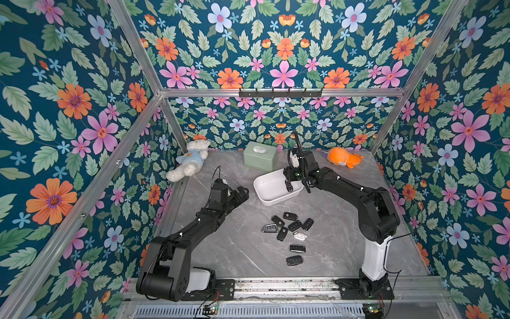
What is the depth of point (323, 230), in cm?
90.2
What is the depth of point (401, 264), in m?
0.816
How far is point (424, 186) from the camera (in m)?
0.868
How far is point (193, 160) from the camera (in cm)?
107.2
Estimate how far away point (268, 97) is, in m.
0.944
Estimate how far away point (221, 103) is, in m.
1.005
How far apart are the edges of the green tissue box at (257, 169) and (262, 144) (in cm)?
14.6
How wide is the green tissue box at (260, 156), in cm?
19.7
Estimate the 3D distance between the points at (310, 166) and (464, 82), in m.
0.607
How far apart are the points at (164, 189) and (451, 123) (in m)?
1.312
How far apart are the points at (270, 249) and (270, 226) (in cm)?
10.2
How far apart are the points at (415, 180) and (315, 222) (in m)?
0.511
